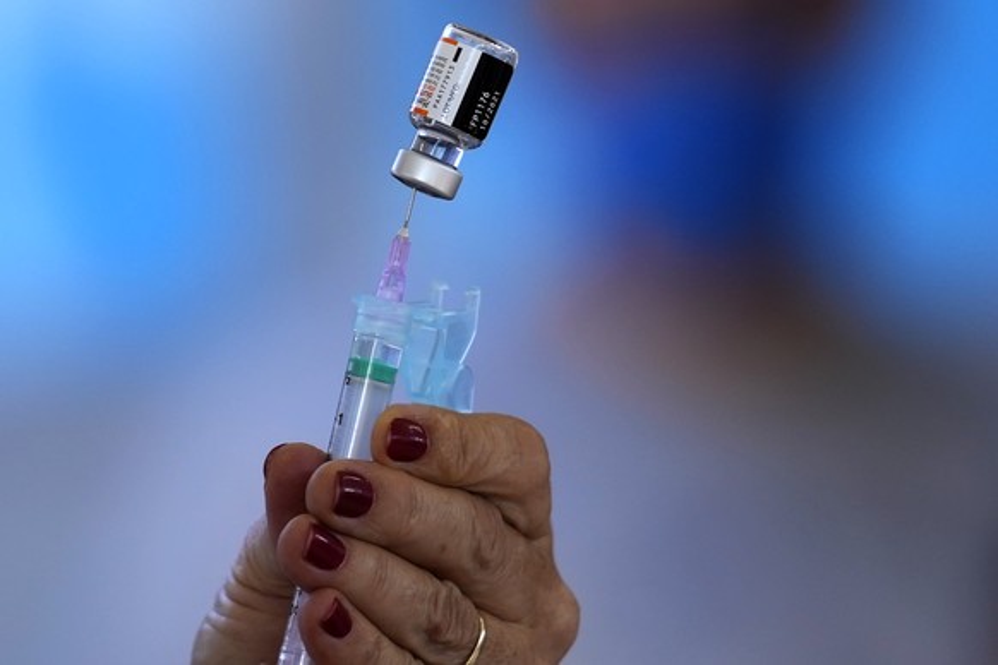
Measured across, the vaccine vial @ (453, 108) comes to 0.6 in.
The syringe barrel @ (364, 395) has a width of 0.4 in.
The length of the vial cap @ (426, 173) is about 0.6 in.
